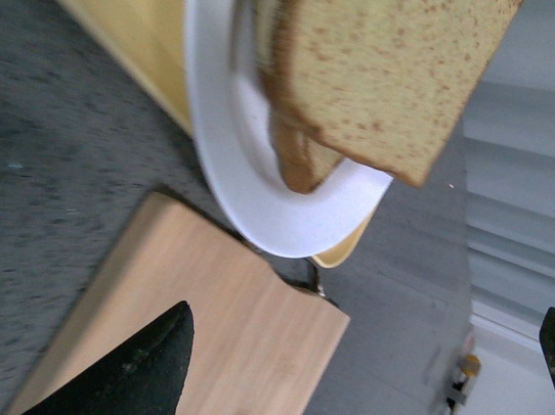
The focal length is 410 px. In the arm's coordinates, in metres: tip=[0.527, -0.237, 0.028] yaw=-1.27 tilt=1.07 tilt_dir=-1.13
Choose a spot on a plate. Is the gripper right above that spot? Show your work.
Plate: pixel (220, 147)
Going straight down, the gripper lands at: (82, 229)
Offset right in the image ≈ 0.030 m
Offset up in the image ≈ 0.030 m
Image right, in the arm's axes = (cos(yaw), sin(yaw)) = (cos(-1.27), sin(-1.27)) = (0.296, -0.955)
Image up, in the arm's axes = (-sin(yaw), cos(yaw)) = (0.955, 0.296)
Move = offset right * image right + offset up * image up = 0.030 * (0.296, -0.955) + 0.030 * (0.955, 0.296) = (0.038, -0.020) m
Target = tip + move = (0.527, -0.237) + (0.038, -0.020) = (0.565, -0.257) m
Length of the move = sqrt(0.038^2 + (-0.020)^2) = 0.043 m
Lined up (within 0.02 m)? 0.043 >= 0.02, so no
